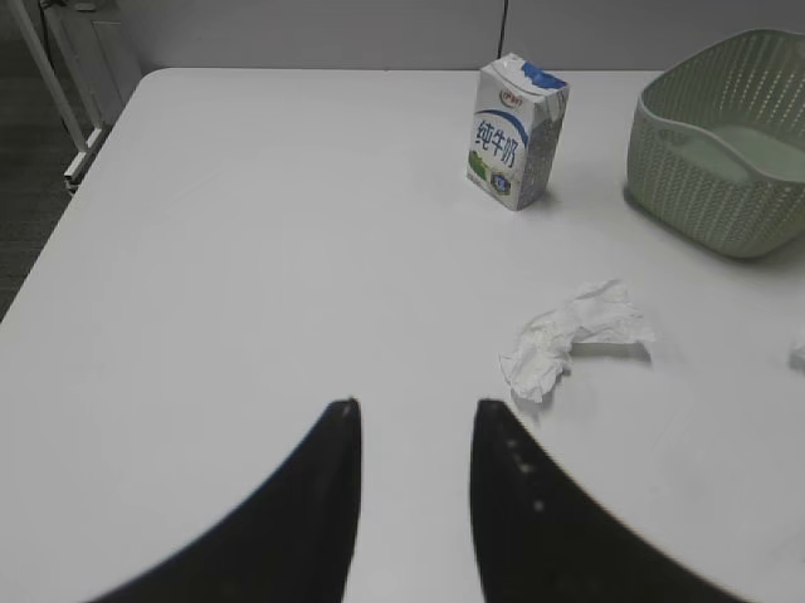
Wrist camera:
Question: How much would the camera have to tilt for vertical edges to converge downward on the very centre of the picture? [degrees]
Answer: Approximately 41°

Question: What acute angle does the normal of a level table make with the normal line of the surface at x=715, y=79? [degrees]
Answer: Approximately 84°

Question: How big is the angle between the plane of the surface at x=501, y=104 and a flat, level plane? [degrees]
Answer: Approximately 87°

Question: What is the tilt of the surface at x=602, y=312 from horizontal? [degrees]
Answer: Approximately 2°

